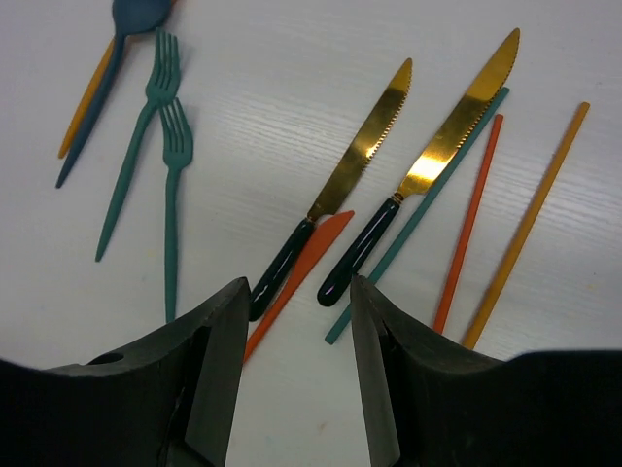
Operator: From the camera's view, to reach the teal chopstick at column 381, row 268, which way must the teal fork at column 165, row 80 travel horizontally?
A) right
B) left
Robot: A
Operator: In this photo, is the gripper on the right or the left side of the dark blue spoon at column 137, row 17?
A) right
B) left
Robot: A
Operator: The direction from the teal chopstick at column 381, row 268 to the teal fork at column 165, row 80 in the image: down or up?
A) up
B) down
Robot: A
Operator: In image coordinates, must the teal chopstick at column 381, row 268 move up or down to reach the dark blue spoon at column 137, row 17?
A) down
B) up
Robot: B
